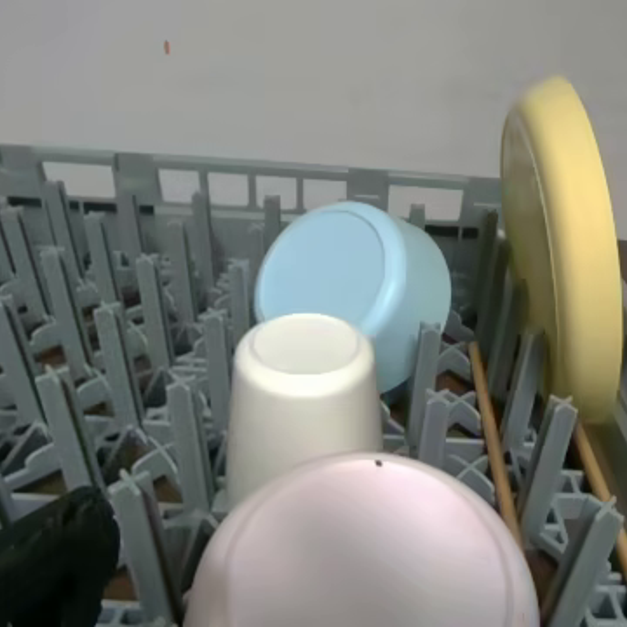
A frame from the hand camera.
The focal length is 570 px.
Q: Exercise: find the lateral displacement from the fingertips to the orange-brown chopsticks at (x=490, y=436). Give it in cm. Number only. Positive means right.
A: 6.5
Q: how far forward must the claw go to be level with the orange-brown chopsticks at (x=490, y=436)
Give it in cm. Number only.
A: 19.5
